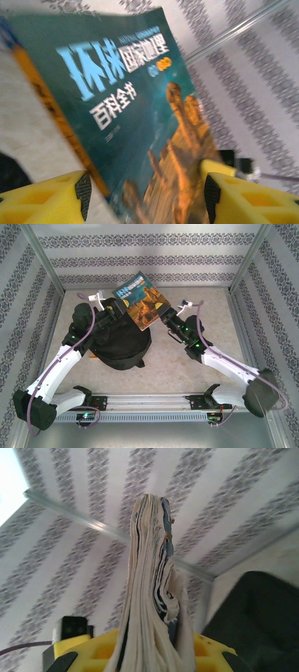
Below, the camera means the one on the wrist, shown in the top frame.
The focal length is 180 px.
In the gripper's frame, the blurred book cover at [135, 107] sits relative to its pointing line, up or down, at 2.1 cm up.
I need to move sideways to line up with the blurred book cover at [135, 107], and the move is 0.8 cm to the left.
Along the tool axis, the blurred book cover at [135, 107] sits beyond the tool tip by 4.5 cm.
